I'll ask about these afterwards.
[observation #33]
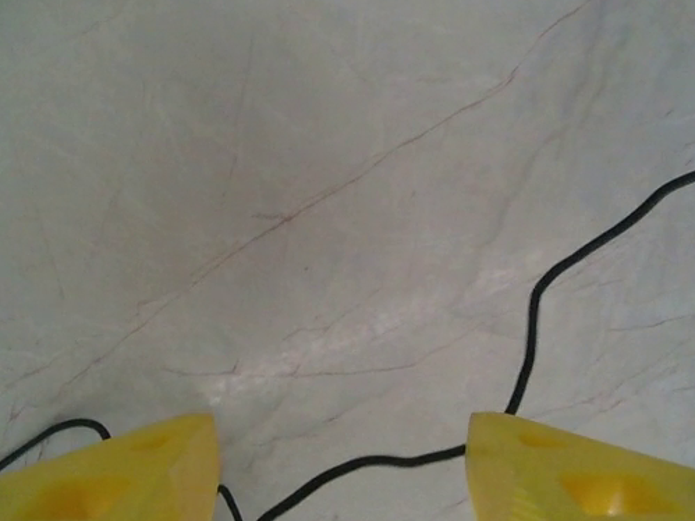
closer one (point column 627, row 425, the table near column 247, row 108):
the table near column 247, row 108
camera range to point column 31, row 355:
0.119 m
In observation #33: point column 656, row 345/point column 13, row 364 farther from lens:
point column 656, row 345
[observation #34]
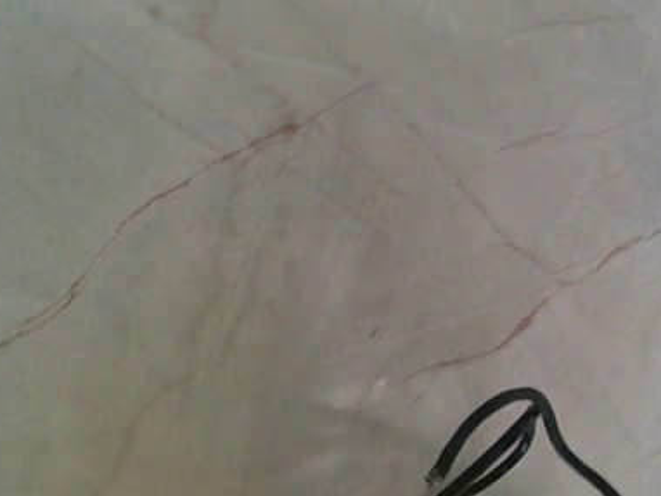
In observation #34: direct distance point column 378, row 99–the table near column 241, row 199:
0.024 m
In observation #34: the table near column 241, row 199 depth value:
0.093 m
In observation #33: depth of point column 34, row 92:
0.103 m
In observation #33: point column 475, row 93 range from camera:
0.122 m
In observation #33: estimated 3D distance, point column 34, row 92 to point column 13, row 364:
0.059 m
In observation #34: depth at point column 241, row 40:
0.090 m
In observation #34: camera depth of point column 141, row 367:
0.092 m
